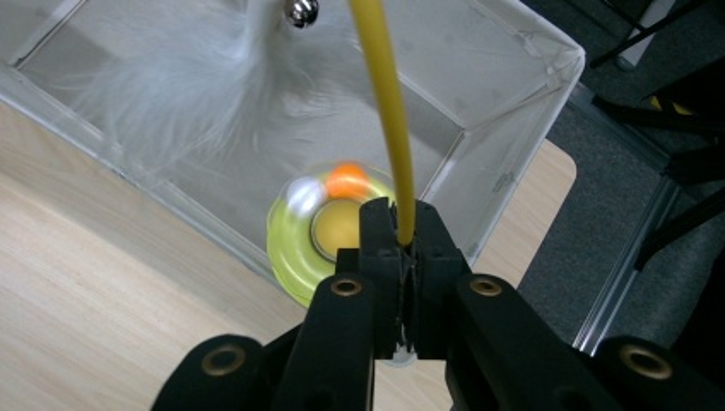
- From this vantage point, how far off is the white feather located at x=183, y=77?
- About 429 mm.
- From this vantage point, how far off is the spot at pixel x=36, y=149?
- About 400 mm.
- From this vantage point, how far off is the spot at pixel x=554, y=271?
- About 1157 mm.
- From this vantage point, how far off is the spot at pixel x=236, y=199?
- About 422 mm.
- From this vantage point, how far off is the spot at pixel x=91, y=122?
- About 408 mm.
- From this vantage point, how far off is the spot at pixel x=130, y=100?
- About 417 mm.
